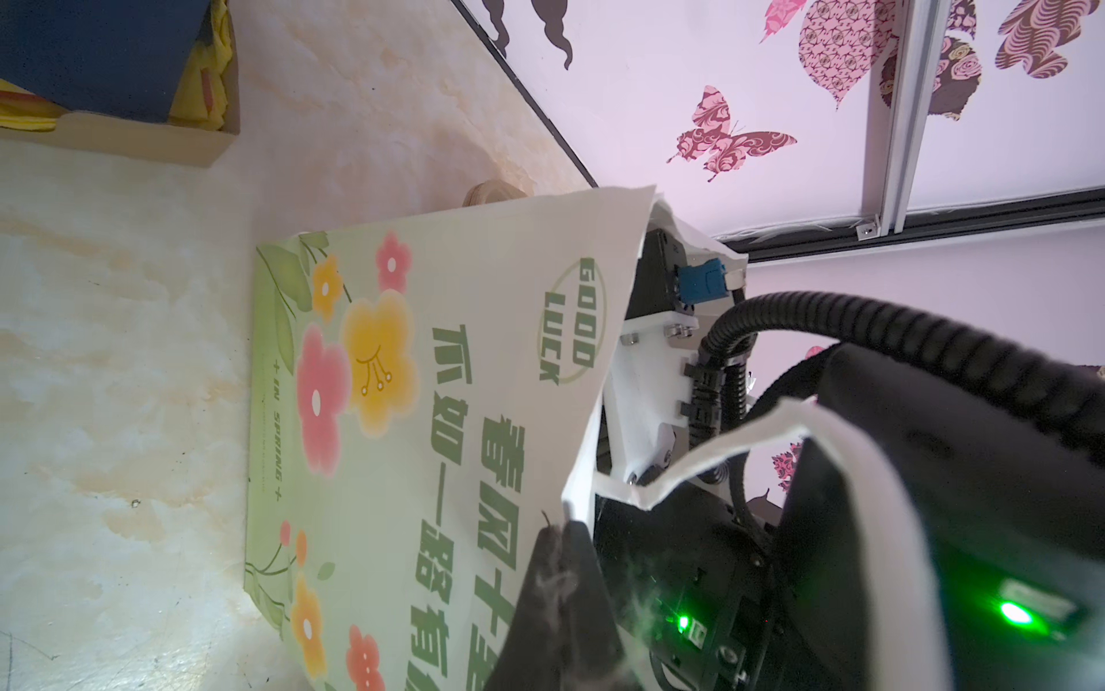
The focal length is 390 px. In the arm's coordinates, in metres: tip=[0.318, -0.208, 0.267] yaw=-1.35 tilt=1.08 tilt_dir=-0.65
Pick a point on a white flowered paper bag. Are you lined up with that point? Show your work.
White flowered paper bag: pixel (419, 419)
Spot straight below the gripper: (500, 537)
Gap right in the picture: about 0.004 m
Gap up in the picture: about 0.028 m
Picture right, in the arm's axes = (cos(yaw), sin(yaw)) = (cos(-1.35), sin(-1.35)) = (0.219, -0.976)
Picture up, in the arm's axes = (-sin(yaw), cos(yaw)) = (0.976, 0.219)
Move = gap right * picture right + gap up * picture up = 0.004 * (0.219, -0.976) + 0.028 * (0.976, 0.219) = (0.028, 0.002) m
Goal = tip + move = (0.318, -0.208) + (0.028, 0.002) = (0.346, -0.206) m
Distance to move = sqrt(0.028^2 + 0.002^2) = 0.028 m
Lined up (within 0.02 m)? 0.028 >= 0.02, so no
